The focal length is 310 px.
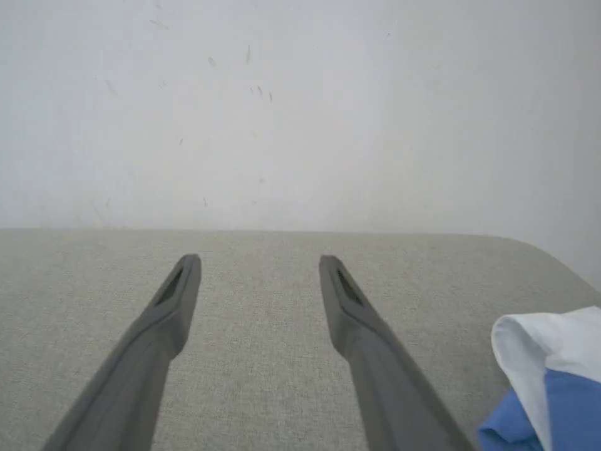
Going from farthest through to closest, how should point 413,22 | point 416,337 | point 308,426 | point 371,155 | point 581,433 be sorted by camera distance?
1. point 371,155
2. point 413,22
3. point 416,337
4. point 308,426
5. point 581,433

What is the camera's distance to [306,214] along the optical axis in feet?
2.155

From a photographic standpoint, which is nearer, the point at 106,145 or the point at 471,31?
the point at 471,31

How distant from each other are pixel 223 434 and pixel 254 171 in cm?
47.6

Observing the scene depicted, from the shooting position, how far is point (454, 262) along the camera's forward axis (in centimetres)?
42.3

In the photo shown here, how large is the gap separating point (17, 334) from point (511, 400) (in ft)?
1.373

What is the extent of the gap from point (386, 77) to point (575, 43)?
11.18 inches

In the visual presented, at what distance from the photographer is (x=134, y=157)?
60.0 cm

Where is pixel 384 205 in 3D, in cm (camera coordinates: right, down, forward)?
(16.6, -4.0, 64.1)

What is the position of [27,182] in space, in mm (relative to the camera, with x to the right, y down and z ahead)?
(-639, -101, 640)

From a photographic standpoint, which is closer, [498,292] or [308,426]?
[308,426]

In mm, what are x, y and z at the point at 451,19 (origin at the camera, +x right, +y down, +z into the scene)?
(225, -309, 480)

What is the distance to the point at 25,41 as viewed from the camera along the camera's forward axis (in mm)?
488

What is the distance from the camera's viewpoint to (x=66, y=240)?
1.472 ft

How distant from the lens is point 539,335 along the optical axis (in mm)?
206

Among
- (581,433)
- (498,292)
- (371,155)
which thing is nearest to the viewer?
(581,433)

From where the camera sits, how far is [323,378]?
0.251 meters

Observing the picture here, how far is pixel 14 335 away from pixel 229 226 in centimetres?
44.2

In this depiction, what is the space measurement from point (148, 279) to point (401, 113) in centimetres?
48.1

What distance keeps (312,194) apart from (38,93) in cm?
58.0

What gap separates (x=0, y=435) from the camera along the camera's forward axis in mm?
193

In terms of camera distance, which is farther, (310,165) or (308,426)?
(310,165)

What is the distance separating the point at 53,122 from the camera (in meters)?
0.565
